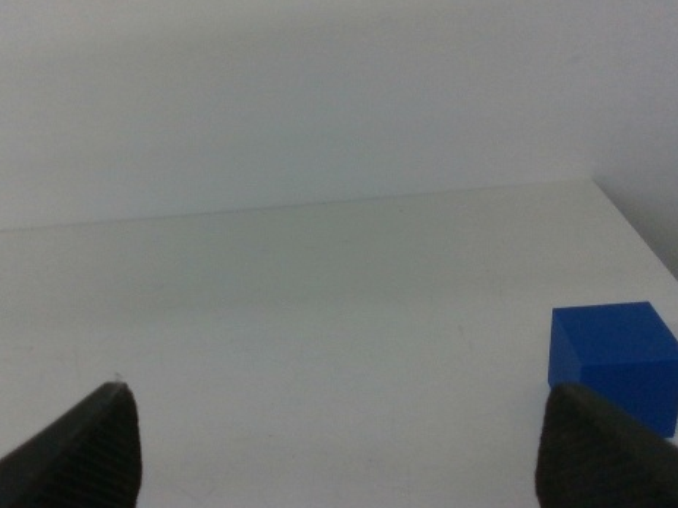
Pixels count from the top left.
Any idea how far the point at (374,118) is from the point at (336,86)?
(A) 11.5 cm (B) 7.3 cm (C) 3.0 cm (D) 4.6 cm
D
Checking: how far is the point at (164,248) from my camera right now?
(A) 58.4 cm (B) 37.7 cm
A
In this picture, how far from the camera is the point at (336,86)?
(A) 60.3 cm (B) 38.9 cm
A
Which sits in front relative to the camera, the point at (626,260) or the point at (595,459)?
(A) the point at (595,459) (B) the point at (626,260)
A
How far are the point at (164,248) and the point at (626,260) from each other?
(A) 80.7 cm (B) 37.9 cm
B
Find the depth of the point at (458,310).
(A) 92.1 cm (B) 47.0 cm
B
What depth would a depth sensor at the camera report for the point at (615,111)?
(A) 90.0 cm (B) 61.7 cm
B
